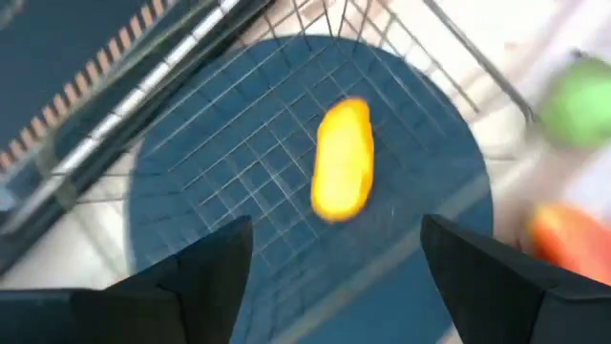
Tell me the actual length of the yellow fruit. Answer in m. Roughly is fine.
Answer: about 0.12 meters
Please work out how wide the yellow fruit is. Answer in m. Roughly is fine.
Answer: about 0.06 meters
